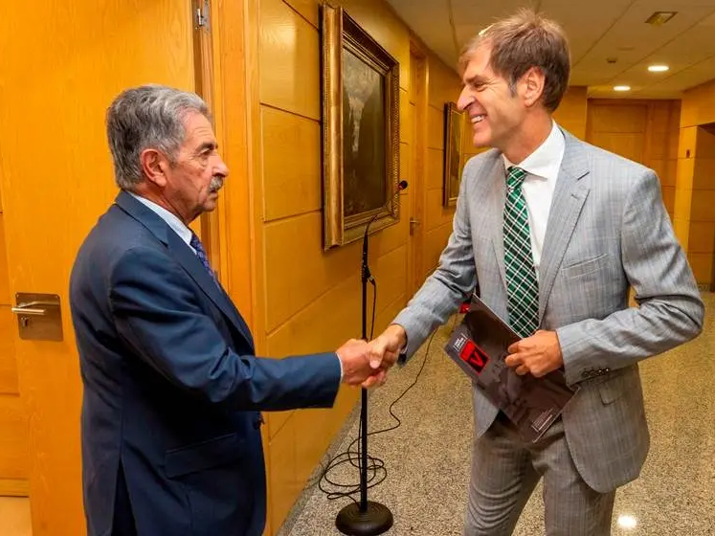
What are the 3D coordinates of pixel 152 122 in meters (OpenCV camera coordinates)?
(-0.40, -0.29, 1.19)

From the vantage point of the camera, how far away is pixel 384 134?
12.6ft

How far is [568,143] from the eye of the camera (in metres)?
1.36

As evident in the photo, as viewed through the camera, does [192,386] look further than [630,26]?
No

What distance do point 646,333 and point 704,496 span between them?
80.3 inches

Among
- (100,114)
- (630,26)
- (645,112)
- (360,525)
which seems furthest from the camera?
(645,112)

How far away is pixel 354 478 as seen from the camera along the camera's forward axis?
294 cm

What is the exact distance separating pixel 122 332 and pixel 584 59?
6.10 metres

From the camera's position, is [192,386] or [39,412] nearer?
[192,386]

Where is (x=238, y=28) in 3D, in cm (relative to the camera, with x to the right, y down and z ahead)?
(-38, -77, 193)

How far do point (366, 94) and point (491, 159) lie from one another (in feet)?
6.52

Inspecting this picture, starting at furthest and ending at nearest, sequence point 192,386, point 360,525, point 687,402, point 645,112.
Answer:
point 645,112
point 687,402
point 360,525
point 192,386

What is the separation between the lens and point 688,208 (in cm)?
776

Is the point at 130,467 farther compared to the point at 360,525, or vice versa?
the point at 360,525

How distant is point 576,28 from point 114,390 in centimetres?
468

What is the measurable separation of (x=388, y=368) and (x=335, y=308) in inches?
62.8

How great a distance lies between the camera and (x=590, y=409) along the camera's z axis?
131cm

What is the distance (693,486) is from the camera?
282 cm

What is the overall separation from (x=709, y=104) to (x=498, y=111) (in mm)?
7268

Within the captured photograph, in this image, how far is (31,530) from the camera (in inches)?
102

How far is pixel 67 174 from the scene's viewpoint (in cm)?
188

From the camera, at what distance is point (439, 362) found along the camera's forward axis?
4.72 meters

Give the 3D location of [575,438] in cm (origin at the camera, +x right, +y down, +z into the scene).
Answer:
(49, 38, 133)
